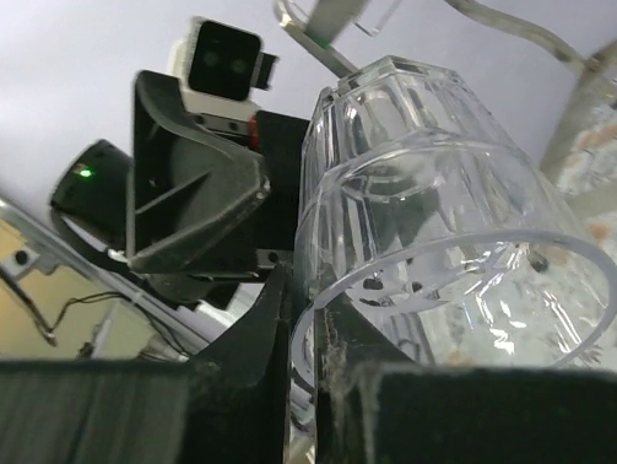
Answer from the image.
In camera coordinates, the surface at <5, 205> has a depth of 0.83 meters.
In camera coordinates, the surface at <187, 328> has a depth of 0.87 meters.
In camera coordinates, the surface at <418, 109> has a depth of 0.15 meters.
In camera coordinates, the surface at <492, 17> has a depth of 0.56 meters.
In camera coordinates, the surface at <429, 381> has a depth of 0.03 meters.
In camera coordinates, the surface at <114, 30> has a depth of 0.76 meters.
